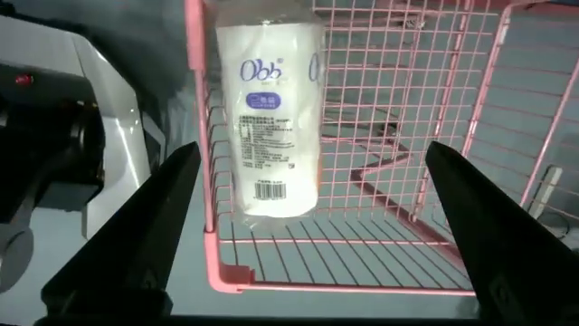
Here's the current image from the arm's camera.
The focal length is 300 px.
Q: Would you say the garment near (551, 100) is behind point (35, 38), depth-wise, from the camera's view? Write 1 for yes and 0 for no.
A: no garment visible
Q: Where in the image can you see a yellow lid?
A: no yellow lid visible
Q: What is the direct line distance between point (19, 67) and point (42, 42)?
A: 8.7 centimetres
